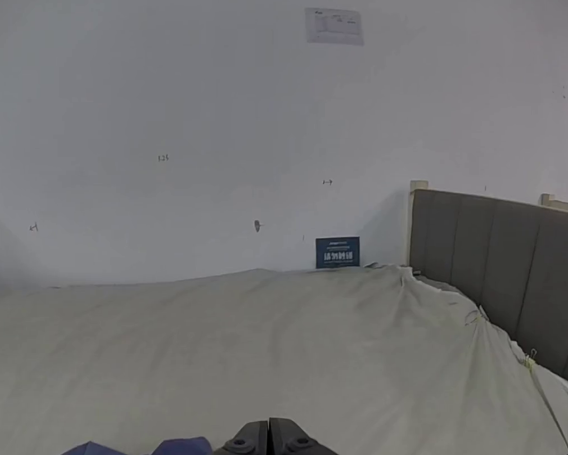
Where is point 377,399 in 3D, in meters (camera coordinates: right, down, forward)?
(0.152, 0.268, 0.443)

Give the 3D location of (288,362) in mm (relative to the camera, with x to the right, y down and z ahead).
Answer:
(10, 253, 563)

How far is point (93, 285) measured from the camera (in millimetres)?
1112

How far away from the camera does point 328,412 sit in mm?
425

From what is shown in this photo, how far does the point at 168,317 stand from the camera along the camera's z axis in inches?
30.82

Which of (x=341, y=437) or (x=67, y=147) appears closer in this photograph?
(x=341, y=437)

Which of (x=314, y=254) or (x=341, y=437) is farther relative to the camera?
(x=314, y=254)

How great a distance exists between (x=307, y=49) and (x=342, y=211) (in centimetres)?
64.8

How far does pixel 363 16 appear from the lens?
1120 millimetres

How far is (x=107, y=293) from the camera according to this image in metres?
0.995

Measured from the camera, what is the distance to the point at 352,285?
38.46 inches

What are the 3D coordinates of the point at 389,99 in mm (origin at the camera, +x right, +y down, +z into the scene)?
(414, -519, 1182)

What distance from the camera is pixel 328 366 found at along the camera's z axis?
0.545m

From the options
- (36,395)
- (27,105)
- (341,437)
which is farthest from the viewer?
(27,105)

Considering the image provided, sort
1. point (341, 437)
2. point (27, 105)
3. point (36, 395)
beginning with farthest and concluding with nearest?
point (27, 105), point (36, 395), point (341, 437)

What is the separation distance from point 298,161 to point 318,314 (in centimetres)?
62.3

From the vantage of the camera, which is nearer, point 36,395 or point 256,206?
point 36,395

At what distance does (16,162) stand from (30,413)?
117.6cm

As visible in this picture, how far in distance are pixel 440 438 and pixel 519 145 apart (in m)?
1.467

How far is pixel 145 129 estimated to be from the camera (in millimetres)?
1115

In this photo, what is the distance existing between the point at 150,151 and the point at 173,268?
0.462 m

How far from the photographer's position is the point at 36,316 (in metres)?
0.778

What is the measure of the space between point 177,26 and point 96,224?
0.847 metres
